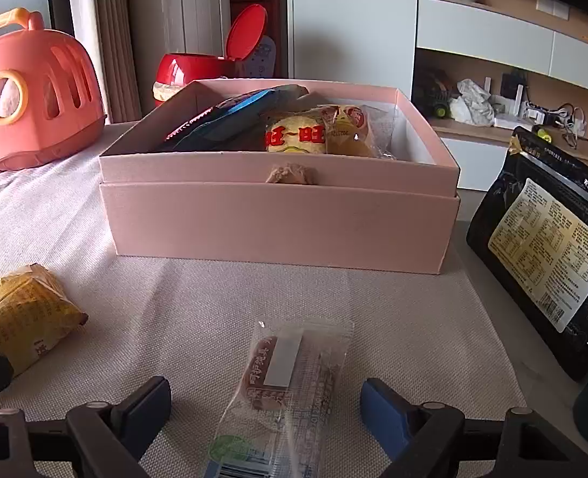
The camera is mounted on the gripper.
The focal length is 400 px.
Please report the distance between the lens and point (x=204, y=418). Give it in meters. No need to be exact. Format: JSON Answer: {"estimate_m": 0.14}
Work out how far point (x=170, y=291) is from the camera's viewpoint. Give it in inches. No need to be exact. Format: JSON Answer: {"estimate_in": 8}
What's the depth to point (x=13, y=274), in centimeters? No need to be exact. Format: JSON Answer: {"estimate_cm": 18}
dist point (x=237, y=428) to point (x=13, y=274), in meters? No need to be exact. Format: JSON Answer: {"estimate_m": 0.15}
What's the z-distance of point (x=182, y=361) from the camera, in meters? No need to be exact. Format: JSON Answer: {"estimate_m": 0.17}
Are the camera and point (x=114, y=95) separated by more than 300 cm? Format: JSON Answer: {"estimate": false}
